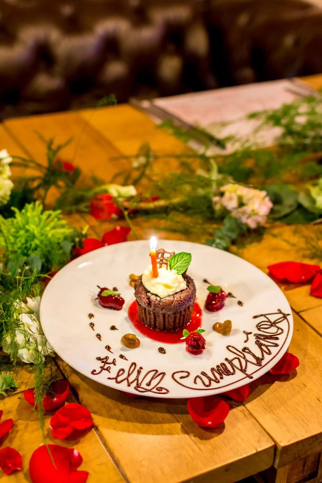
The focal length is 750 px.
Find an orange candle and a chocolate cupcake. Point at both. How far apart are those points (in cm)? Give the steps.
Orange candle: pixel (153, 257), depth ≈ 79.3 cm
Chocolate cupcake: pixel (165, 299), depth ≈ 79.7 cm
Gap in the image plane ≈ 4.7 cm
Depth gap = 79.7 − 79.3 = 0.4 cm
Total distance = √(gap in the image plane² + depth gap²) = √(4.7² + 0.4²) = 4.7 cm
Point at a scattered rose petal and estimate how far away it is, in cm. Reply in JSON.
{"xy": [49, 399], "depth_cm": 72.5}
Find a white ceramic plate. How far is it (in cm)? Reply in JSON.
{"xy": [146, 358], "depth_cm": 76.2}
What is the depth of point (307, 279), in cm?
90.2
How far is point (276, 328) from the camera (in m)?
0.783
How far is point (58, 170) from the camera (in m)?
1.076
